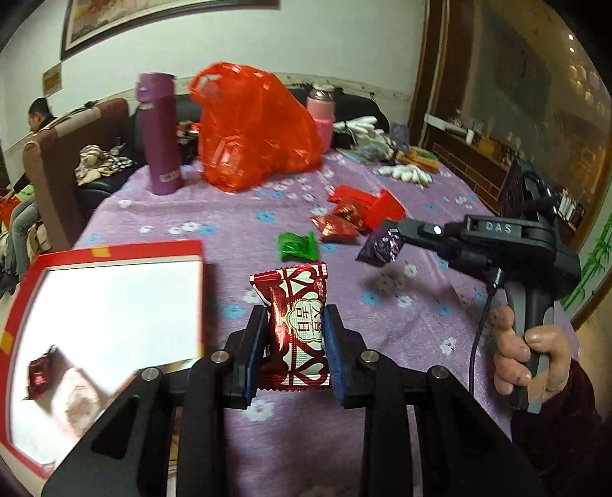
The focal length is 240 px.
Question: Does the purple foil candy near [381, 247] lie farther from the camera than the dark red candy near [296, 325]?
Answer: Yes

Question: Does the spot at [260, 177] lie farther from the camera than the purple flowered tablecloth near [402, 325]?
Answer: Yes

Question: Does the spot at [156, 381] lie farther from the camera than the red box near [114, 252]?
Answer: No

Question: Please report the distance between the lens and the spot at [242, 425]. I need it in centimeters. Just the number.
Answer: 13.3

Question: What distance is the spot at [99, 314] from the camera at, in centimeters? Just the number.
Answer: 16.5

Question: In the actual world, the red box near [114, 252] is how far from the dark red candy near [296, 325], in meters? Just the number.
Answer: 0.241

